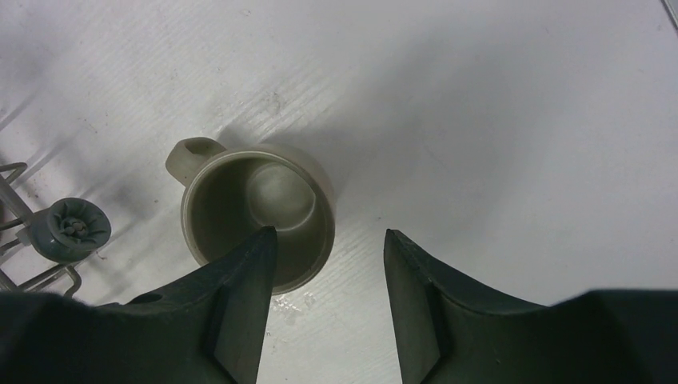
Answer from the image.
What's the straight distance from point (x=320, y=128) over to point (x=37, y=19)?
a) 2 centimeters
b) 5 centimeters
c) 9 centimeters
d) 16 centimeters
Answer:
d)
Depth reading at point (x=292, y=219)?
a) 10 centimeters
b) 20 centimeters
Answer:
b)
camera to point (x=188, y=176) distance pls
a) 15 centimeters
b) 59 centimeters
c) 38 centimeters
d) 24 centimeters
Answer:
a)
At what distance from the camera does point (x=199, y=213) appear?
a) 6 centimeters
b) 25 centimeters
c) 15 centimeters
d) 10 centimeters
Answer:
c)
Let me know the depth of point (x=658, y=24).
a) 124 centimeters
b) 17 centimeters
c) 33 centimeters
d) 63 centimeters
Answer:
b)
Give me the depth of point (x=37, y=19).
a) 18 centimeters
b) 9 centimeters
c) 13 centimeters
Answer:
a)
